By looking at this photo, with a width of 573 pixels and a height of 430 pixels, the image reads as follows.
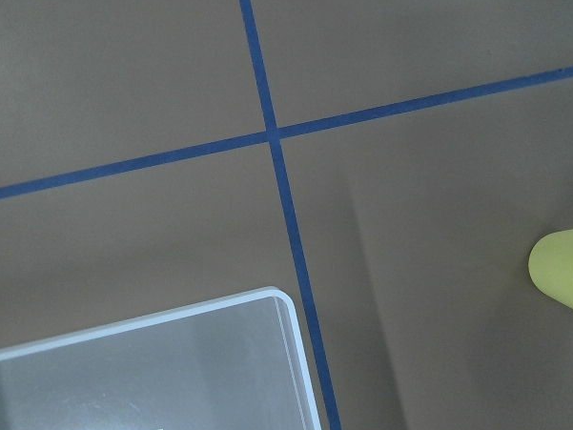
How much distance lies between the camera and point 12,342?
0.384 meters

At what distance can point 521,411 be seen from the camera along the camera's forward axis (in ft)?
1.257

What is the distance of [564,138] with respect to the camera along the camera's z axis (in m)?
0.393

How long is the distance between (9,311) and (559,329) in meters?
0.480

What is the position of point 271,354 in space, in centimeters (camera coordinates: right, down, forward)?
(-1.3, 12.0, 38.4)

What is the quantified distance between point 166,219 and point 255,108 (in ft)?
0.415

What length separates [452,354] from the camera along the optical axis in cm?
38.5

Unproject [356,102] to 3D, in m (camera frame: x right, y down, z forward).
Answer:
(0.062, -0.100, 0.394)

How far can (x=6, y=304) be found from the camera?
1.266 ft

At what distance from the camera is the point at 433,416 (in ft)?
1.256

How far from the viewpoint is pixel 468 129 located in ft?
1.290

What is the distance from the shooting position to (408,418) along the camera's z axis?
383mm

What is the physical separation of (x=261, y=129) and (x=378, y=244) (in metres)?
0.145

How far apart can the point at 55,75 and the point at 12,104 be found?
46mm

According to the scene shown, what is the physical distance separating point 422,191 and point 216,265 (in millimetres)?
192

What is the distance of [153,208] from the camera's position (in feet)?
1.279

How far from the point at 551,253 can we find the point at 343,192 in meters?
0.173

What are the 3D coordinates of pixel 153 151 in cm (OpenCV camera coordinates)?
(-11.7, -5.7, 39.2)
